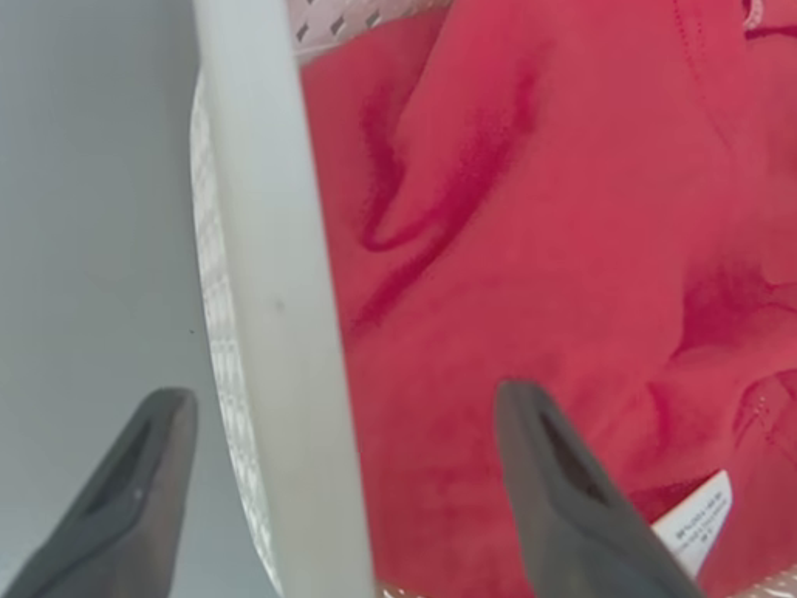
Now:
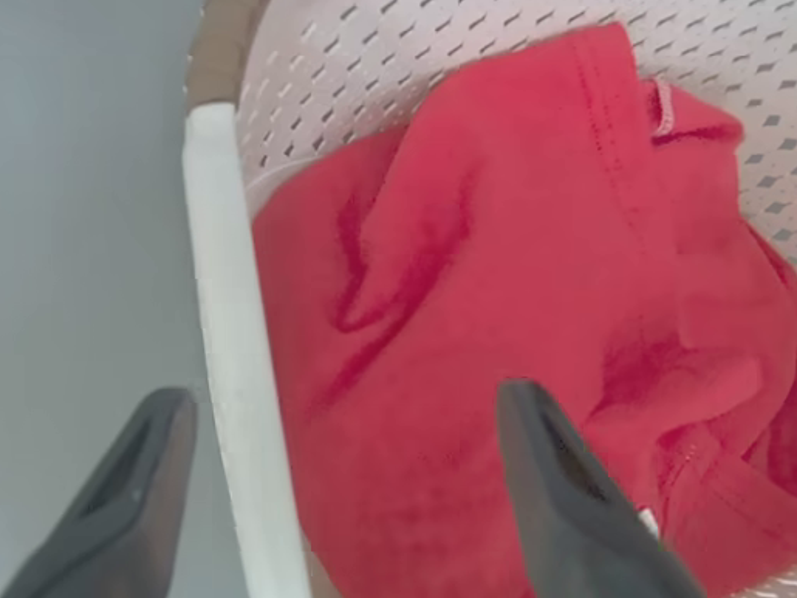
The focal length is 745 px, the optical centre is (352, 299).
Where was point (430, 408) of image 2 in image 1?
[463, 349]
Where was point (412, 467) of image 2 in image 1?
[438, 417]
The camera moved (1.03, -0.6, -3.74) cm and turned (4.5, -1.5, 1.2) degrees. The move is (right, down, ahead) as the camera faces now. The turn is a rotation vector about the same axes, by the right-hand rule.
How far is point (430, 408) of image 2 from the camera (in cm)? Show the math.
Same point in image 1: (463, 349)
Lens distortion: small
With the camera's turn undone = (463, 349) rotated by (-4.5, 1.5, -1.2) degrees = (486, 406)
Parallax in x = 486 - 430 = 56 px
Pixels from centre = 486 - 352 = 134 px
Depth = (focal length * move right - pixels from centre * move ahead) / parallax = (745 * 1.03 - 134 * (-3.74)) / 56 = (767.35 - (-501.16)) / 56 = 1268.51 / 56 = 22.7 cm
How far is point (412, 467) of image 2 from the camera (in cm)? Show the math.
Same point in image 1: (438, 417)
Lens distortion: small
With the camera's turn undone = (438, 417) rotated by (-4.5, 1.5, -1.2) degrees = (462, 476)
Parallax in x = 462 - 412 = 50 px
Pixels from centre = 462 - 352 = 110 px
Depth = (focal length * move right - pixels from centre * move ahead) / parallax = (745 * 1.03 - 110 * (-3.74)) / 50 = (767.35 - (-411.4)) / 50 = 1178.75 / 50 = 23.6 cm
